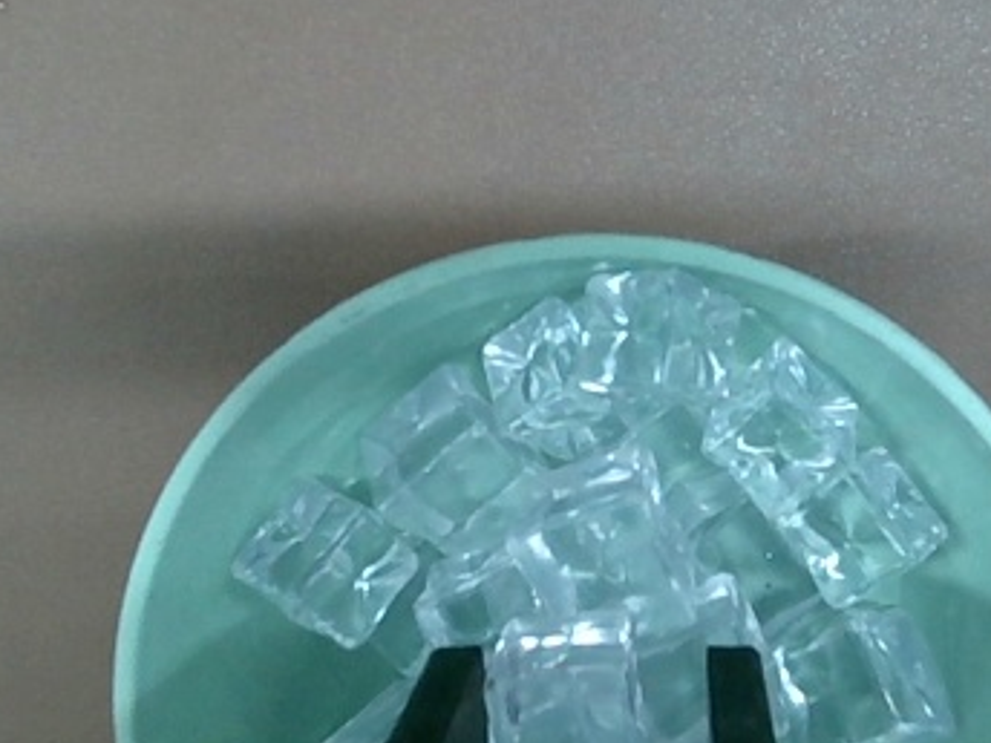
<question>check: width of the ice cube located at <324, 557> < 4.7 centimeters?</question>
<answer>yes</answer>
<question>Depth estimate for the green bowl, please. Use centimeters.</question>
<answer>16.8</answer>
